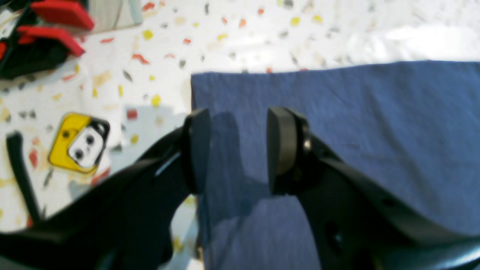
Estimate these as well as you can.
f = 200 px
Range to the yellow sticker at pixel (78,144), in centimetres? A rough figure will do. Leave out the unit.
19
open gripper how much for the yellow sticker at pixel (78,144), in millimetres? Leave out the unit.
47
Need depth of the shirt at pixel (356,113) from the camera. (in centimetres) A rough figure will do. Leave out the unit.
21
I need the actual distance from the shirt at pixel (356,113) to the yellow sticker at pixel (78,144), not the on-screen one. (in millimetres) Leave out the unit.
271
